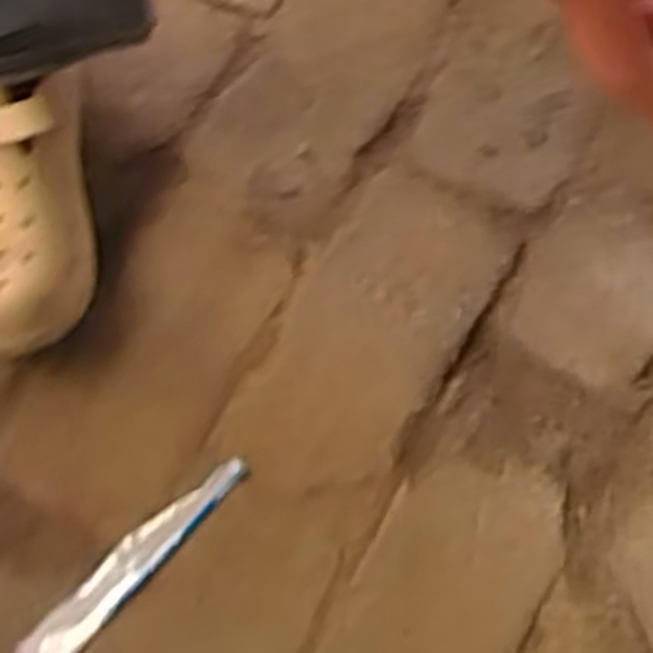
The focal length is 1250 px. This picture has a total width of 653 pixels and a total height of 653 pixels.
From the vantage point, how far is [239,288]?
0.84 m

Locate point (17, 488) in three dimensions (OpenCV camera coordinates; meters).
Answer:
(-0.199, 0.104, 0.816)

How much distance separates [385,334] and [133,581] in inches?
8.84

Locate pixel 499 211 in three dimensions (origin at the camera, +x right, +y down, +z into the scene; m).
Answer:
(0.117, -0.078, 0.843)

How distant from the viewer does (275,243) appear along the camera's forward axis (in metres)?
0.85

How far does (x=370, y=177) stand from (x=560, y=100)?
145 millimetres

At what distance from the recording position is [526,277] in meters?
0.83

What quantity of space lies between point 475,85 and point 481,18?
0.05 m

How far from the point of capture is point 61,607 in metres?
0.80

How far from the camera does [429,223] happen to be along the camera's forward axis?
840mm

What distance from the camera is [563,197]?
2.773ft

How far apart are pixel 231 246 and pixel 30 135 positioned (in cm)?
15.1

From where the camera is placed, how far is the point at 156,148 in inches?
34.01

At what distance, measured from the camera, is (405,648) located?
0.78 m

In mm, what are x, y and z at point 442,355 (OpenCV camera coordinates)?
(76, 19, 822)

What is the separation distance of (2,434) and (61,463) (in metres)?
0.05

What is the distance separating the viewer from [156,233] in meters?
0.85

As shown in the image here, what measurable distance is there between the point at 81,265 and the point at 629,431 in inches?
14.54
